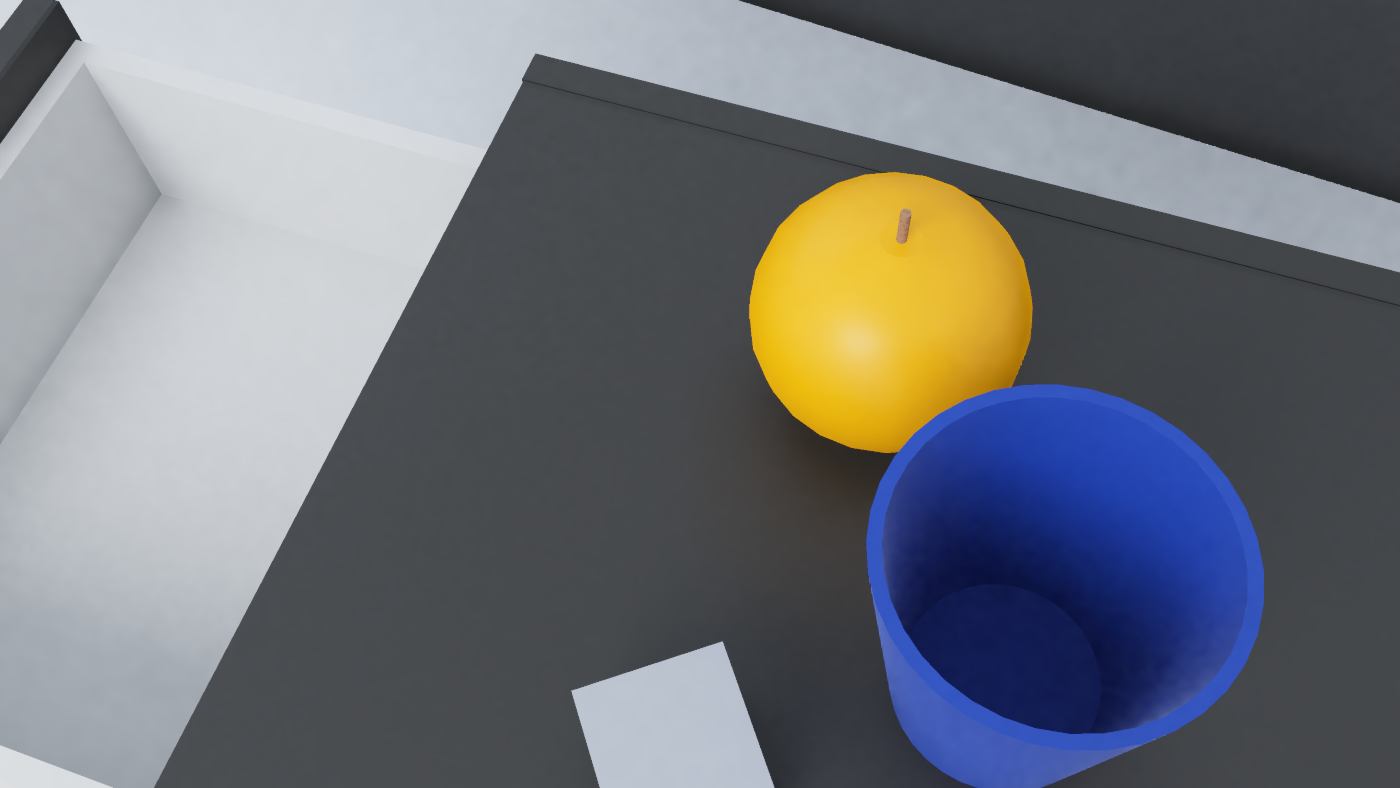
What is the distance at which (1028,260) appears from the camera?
1.309ft

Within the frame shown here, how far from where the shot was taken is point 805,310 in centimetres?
32.9

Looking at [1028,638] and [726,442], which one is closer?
[1028,638]

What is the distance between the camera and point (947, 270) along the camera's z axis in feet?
1.06

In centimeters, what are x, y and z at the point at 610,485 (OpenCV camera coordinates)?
(-2.3, 2.4, 36.9)

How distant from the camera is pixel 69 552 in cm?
47.7

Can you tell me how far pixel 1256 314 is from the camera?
0.39 m

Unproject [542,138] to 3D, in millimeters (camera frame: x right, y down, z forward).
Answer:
(-47, -75, 424)

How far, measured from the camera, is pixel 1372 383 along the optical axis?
0.38 m

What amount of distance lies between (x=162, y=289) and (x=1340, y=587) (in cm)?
40.4

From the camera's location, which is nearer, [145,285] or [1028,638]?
[1028,638]

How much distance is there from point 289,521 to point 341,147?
12.6 cm

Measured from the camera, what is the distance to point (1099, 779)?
0.33 m

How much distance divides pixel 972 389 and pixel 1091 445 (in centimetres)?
3.9

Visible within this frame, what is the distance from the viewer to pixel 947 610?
13.63 inches

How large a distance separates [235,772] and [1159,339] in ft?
0.85

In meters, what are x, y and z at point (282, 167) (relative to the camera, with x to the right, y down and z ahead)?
(-0.145, -0.079, 0.498)

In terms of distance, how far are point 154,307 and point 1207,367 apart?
363 millimetres

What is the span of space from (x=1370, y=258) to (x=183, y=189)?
61.6 centimetres

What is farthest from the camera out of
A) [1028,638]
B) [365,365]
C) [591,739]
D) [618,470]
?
[365,365]

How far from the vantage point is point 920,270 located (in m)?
0.32

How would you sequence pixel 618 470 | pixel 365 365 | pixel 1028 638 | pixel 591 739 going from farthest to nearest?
pixel 365 365 → pixel 618 470 → pixel 1028 638 → pixel 591 739
